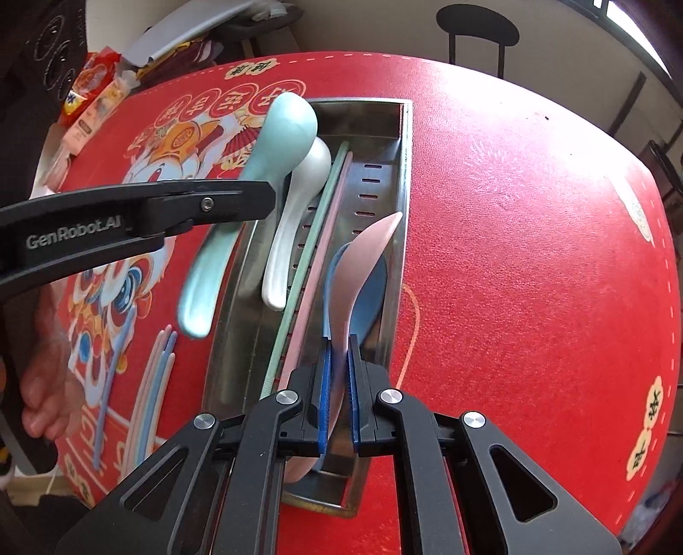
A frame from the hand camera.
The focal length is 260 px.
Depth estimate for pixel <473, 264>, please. ~16.6 cm.
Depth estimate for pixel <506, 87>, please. ~22.1 cm.
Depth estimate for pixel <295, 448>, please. ~6.5 cm.
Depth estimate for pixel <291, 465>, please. ~12.0 cm.
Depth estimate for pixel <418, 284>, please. ~16.8 cm.
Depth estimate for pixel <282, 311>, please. ~17.4 cm.
